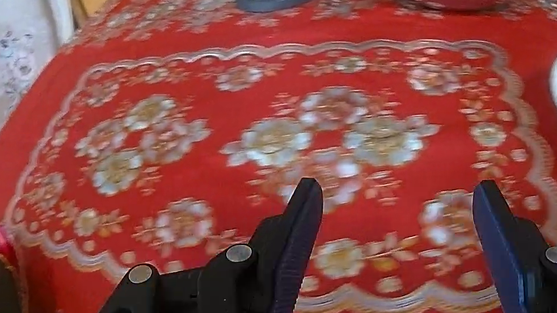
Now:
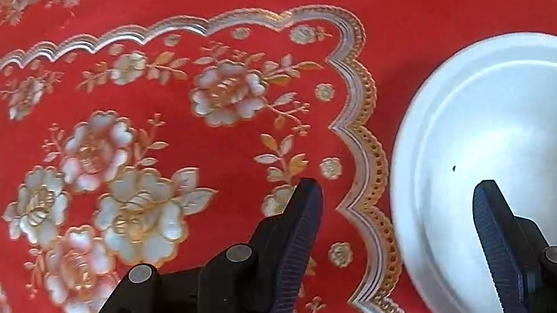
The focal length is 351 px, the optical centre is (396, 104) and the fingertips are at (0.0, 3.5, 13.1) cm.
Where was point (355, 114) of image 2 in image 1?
[514, 93]
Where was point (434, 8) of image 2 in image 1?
[543, 44]
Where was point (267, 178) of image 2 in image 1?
[468, 119]
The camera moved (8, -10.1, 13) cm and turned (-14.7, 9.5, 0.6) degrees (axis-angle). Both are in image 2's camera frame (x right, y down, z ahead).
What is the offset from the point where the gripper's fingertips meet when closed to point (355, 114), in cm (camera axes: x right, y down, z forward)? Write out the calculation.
Same point in image 1: (514, 93)
Lens distortion: small
With the camera's turn undone = (514, 93) rotated by (14.7, -9.5, -0.6) degrees = (455, 1)
Parallax in y = 1 - 114 = -113 px
Pixels from centre = 1 - 104 = -103 px
Depth = (focal length · move down - pixels from centre · move ahead) / parallax = (351 · (-10.1) - (-103) · 13) / (-113) = (-3545.1 - (-1339)) / (-113) = -2206.1 / (-113) = 19.5 cm
Right of the camera = (x - centre x) · depth / focal length = (355 - 396) · 19.5 / 351 = -2.3 cm
Down from the camera = (y - centre y) · depth / focal length = (114 - 104) · 19.5 / 351 = 0.6 cm
Offset = (right, down, depth) - fingertips = (-2.3, 0.6, 19.5) - (0.0, 3.5, 13.1) = (-2.3, -2.9, 6.4) cm
Between the fingers? no
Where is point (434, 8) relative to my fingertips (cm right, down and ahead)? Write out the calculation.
Same point in image 1: (543, 44)
Lens distortion: too large to triangulate
Estimated depth ≈ 24.4 cm
Right of the camera ≈ 2.8 cm
Down from the camera ≈ -6.9 cm
Offset = (right, down, depth) - fingertips = (2.8, -6.9, 24.4) - (0.0, 3.5, 13.1) = (2.8, -10.4, 11.3) cm
Between the fingers? no
